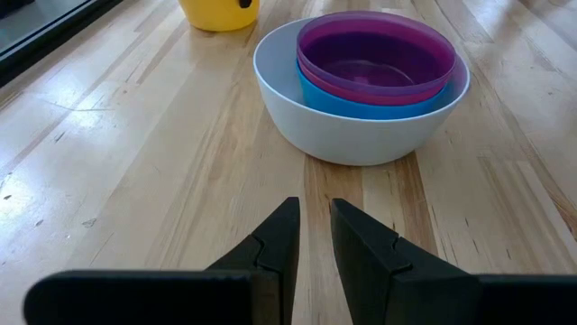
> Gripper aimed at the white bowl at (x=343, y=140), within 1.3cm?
no
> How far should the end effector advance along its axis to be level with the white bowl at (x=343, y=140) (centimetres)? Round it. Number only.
9
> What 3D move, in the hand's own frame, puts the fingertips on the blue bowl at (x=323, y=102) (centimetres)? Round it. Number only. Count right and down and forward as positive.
(+1, -3, +11)
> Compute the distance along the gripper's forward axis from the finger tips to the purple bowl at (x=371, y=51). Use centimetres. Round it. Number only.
20
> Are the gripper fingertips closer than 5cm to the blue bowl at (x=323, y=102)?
no
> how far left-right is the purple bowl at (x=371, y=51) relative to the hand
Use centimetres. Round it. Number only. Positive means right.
+7
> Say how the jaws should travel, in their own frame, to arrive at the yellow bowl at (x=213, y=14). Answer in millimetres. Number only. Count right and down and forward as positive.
(-111, -110, +319)
